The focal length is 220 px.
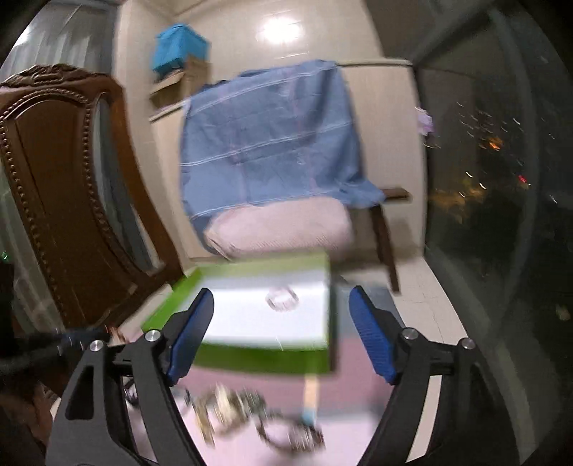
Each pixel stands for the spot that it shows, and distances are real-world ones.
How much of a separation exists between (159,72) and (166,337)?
1.72 meters

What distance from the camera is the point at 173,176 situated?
50.49 inches

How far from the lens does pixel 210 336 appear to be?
335mm

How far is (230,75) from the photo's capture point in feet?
4.14

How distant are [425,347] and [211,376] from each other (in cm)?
29.4

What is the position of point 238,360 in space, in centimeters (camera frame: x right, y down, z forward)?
(-5.4, 15.5, 23.5)

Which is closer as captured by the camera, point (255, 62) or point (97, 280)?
point (97, 280)

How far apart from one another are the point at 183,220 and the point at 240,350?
134.7 centimetres

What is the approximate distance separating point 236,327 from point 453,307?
93.0cm

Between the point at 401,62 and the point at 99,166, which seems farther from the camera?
the point at 99,166

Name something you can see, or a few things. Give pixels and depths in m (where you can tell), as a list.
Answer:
- green box (261,360): 0.226 m
- pale bracelet (282,299)

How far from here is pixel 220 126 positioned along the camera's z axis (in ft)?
3.38

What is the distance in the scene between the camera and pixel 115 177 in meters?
1.03

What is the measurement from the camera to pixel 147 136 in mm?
1153

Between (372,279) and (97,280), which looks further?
(372,279)

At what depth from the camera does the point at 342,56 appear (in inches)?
41.87

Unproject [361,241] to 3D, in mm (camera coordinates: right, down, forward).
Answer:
(443, 42, 1185)

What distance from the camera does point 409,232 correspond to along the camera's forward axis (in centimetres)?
109.7
